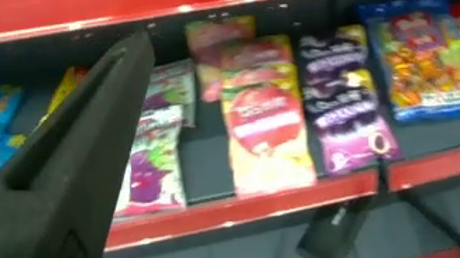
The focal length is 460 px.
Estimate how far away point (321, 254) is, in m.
0.921
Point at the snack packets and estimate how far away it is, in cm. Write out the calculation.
Position in the image: (335, 97)
Edges: (305, 109), (375, 93)
Apparent size = √((375 − 305)² + (109 − 93)²) = 72 px
Real size ≈ 11.1 cm
Depth = focal length × real size / apparent size = 460 × 11.1 / 72 = 70.9 cm
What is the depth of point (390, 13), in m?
0.786
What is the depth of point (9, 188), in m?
0.078
